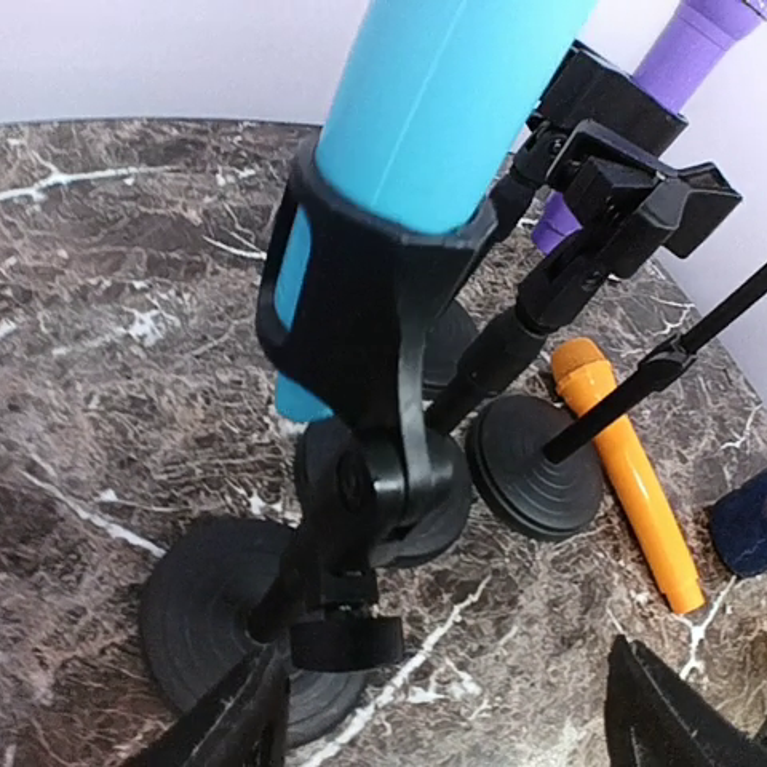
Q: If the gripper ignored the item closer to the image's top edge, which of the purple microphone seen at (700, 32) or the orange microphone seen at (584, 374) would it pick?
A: the orange microphone
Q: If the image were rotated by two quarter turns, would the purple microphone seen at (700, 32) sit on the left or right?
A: left
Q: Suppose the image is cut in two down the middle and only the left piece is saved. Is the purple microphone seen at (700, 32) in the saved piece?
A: no
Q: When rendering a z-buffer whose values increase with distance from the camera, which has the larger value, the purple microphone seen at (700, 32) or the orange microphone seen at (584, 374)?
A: the orange microphone
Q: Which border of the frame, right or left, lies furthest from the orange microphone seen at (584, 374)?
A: left
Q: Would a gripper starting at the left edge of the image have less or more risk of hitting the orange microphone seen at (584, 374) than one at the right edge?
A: less
